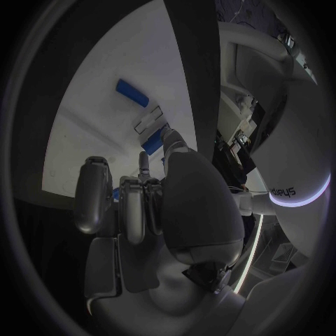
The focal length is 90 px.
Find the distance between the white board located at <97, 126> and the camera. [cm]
12.3 cm
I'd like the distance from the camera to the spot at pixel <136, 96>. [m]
0.110 m
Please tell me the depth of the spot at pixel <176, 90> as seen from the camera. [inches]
6.0 in
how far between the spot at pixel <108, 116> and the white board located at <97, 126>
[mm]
23 mm
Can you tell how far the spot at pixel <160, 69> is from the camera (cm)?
11.3 cm
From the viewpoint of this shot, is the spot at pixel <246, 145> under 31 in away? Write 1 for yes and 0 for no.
0
